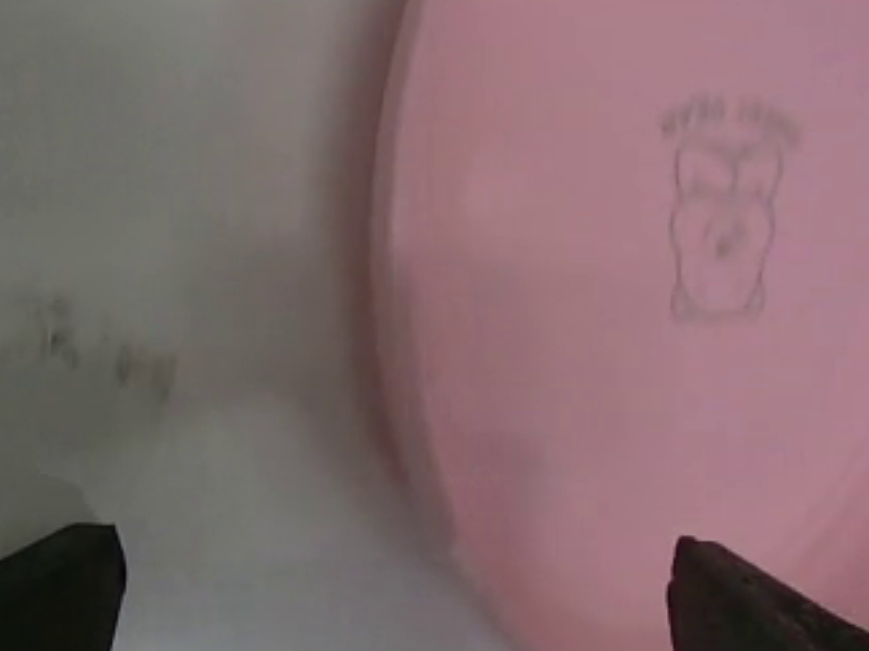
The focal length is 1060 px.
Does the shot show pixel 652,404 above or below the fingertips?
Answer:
Pixel 652,404 appears above the fingertips in the shot.
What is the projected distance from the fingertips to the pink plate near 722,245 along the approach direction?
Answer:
9.2 centimeters or so.
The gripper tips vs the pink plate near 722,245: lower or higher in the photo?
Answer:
In the photo, the gripper tips appear lower than the pink plate near 722,245.
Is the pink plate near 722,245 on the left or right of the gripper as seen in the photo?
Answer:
Looks like right.
